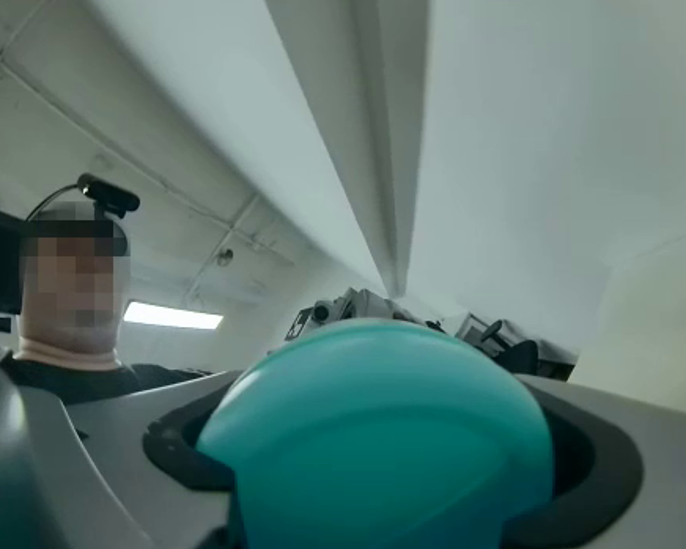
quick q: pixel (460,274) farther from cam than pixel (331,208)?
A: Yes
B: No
A

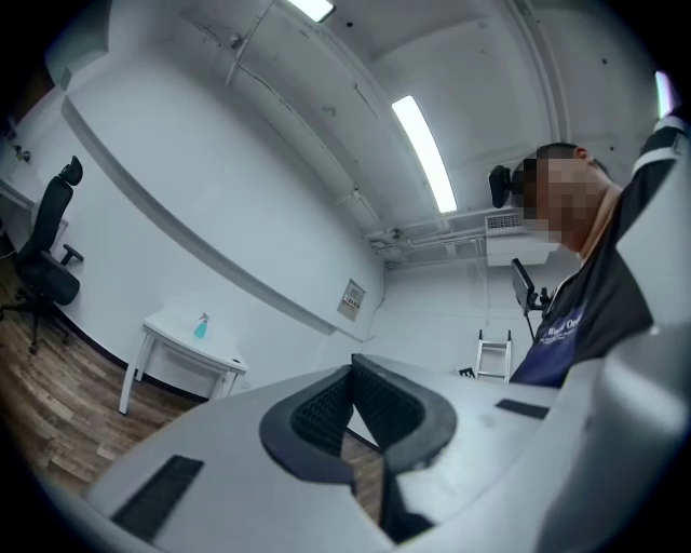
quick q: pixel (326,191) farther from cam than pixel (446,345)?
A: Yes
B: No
A

